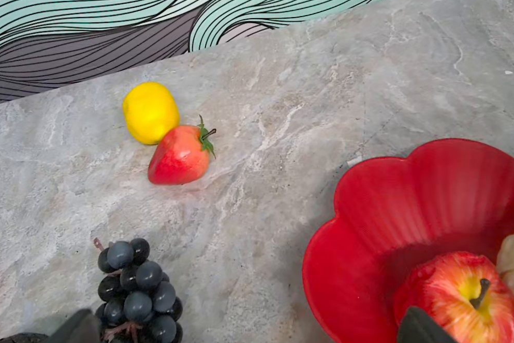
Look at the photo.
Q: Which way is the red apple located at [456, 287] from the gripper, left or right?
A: right
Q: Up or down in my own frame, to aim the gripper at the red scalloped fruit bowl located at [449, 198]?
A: down
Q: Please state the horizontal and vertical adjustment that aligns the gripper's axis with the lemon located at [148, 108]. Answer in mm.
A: 115 millimeters left / 84 millimeters down
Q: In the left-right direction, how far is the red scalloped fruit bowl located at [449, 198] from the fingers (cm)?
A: 17.7 centimeters right
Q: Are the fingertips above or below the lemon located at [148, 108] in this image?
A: below
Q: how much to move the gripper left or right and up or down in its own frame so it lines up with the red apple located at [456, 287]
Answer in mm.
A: 130 millimeters right / 97 millimeters down
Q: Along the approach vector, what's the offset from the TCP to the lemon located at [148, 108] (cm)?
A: about 30.6 centimeters
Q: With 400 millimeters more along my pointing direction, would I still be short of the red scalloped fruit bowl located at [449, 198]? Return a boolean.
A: false
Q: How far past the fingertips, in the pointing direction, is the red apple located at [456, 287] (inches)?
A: about 3.4 inches
